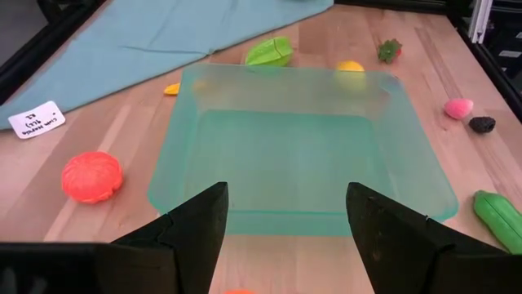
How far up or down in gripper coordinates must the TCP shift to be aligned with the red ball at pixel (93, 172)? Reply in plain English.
You'd move 0.049 m down.
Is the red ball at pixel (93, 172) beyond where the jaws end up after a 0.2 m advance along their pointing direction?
No
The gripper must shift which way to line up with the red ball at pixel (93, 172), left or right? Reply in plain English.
Looks like left.
